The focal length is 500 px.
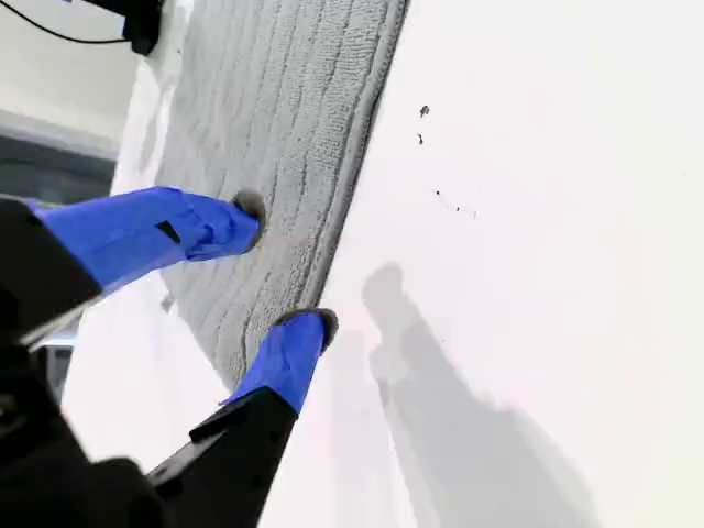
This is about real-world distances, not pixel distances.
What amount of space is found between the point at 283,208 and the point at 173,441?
158mm

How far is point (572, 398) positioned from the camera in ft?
0.318

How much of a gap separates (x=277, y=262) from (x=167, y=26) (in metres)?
0.341

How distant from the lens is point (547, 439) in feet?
0.328

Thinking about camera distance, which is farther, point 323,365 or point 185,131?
point 185,131

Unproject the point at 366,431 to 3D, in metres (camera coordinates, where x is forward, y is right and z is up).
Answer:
(0.146, 0.003, -0.049)

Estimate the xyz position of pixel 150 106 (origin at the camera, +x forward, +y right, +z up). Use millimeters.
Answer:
(455, -188, 143)

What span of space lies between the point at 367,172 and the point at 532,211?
6.5 centimetres

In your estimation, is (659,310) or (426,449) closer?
(659,310)

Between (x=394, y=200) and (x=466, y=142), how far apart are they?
0.029 metres

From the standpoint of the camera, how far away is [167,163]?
37.1 cm

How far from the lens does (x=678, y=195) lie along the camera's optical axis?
8.6 centimetres

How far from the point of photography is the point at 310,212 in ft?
0.602

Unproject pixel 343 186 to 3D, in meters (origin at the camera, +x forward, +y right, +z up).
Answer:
(0.169, -0.004, 0.026)

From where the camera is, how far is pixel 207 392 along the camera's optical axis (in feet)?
0.808

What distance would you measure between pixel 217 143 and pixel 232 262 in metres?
0.081

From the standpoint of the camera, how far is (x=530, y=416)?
0.340ft

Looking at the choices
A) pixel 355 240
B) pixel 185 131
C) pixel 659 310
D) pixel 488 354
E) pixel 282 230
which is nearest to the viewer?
pixel 659 310

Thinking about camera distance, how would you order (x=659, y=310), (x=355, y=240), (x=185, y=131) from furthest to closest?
(x=185, y=131), (x=355, y=240), (x=659, y=310)

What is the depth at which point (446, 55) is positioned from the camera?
139mm

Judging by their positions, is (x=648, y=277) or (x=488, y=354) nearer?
(x=648, y=277)

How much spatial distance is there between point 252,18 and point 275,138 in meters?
0.090

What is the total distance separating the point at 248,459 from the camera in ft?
0.280
